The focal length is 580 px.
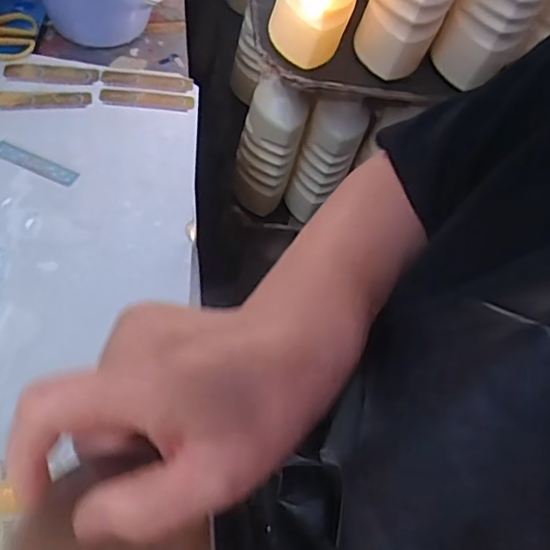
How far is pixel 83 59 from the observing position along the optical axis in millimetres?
554

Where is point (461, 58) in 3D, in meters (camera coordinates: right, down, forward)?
(0.185, -0.220, 0.599)

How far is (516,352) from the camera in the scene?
0.246 m

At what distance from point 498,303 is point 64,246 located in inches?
12.85

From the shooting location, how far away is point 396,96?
2.006 ft

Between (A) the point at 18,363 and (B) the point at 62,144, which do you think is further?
(B) the point at 62,144

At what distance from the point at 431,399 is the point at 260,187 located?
54.8cm

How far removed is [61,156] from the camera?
494 millimetres

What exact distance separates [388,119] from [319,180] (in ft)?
0.379

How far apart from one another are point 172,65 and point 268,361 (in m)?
0.440

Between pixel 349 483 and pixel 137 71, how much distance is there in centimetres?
45.2

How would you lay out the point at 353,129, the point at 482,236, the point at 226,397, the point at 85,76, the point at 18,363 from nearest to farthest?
the point at 226,397
the point at 482,236
the point at 18,363
the point at 85,76
the point at 353,129

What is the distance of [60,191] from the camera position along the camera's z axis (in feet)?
1.564

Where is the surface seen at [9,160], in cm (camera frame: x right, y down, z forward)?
(-23.8, -10.2, 48.4)

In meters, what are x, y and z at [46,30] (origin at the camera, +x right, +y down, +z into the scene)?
(-0.244, -0.262, 0.575)

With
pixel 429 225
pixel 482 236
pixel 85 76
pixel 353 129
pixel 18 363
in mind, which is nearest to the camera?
pixel 482 236

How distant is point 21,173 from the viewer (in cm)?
47.9

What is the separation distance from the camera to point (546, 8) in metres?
0.574

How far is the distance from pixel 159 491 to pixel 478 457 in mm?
130

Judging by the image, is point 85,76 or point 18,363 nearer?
point 18,363

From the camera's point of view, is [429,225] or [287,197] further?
[287,197]

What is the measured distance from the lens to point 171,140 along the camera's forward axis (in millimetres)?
540

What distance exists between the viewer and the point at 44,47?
1.836 ft
